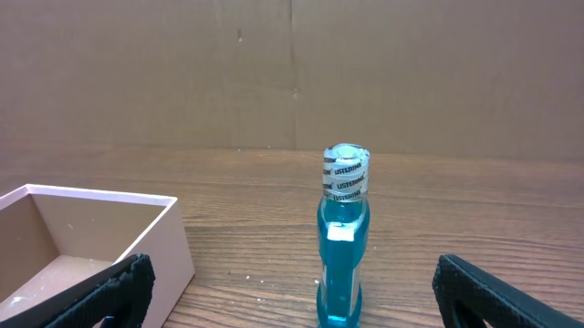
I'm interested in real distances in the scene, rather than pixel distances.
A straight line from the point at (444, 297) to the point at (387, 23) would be 513 millimetres long.
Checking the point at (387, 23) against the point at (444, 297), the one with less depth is the point at (444, 297).
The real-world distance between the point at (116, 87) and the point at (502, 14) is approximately 740 millimetres.
